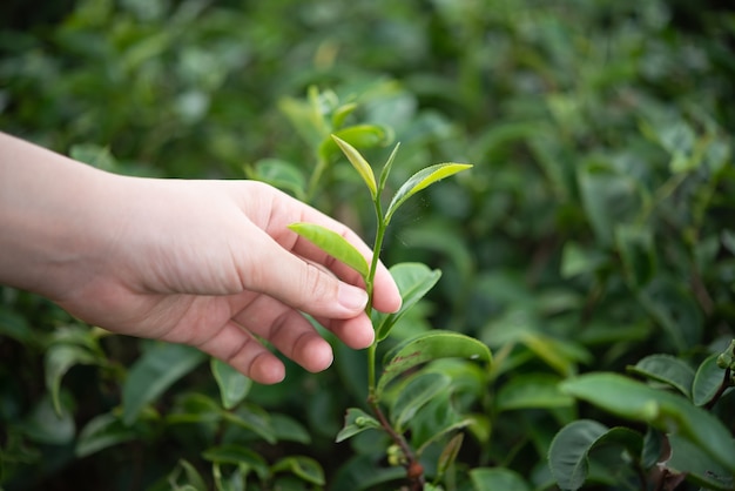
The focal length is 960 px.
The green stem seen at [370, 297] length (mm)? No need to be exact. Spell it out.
eighty-six millimetres
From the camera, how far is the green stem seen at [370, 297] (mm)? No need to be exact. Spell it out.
four hundred thirty-two millimetres
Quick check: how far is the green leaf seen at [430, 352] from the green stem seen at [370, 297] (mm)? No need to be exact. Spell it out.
forty millimetres
